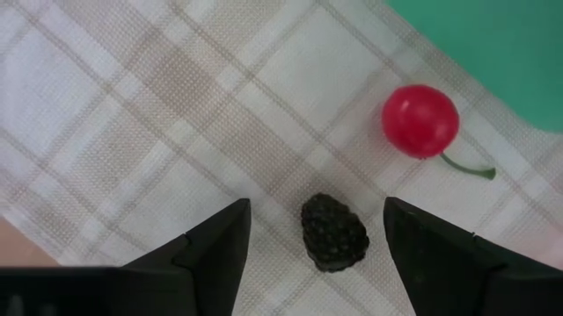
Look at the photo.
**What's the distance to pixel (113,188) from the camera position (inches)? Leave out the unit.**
4.2

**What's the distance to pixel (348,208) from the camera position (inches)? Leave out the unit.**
4.4

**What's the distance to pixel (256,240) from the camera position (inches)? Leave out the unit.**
4.4

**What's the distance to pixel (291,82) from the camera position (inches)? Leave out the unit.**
4.3

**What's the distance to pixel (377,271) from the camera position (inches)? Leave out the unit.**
4.5

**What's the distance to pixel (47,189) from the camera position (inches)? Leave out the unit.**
4.2

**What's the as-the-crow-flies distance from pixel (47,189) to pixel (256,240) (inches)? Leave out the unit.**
3.2

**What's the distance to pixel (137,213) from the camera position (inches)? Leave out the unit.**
4.3

